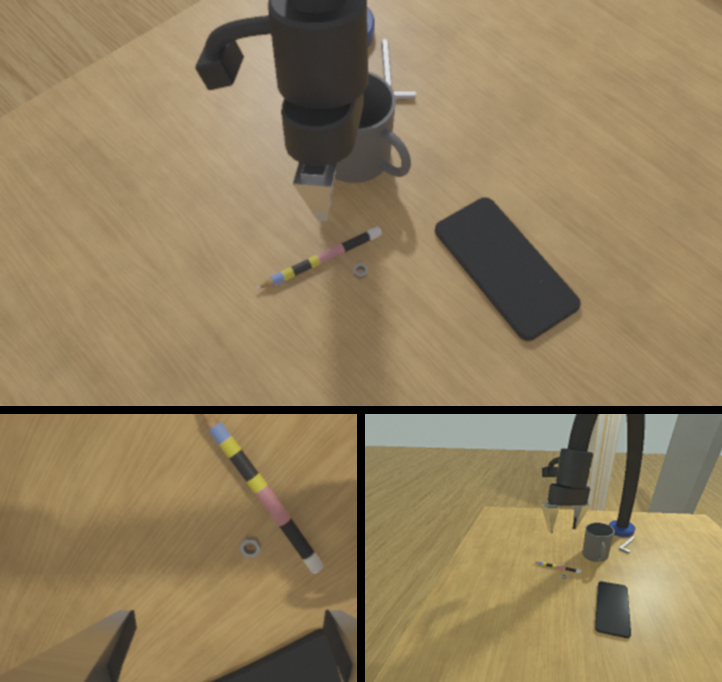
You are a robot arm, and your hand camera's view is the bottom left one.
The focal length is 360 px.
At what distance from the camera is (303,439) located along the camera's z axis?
20.5cm

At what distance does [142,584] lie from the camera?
29.5 centimetres

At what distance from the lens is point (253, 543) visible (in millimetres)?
239

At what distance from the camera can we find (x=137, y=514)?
10.52 inches

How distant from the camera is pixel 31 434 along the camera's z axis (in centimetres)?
26.8

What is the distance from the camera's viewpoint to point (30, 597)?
354 mm

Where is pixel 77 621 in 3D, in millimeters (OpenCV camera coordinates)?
(-100, 72, 344)

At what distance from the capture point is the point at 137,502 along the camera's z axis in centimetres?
26.2

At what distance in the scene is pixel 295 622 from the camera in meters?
0.265

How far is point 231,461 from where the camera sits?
22.7cm
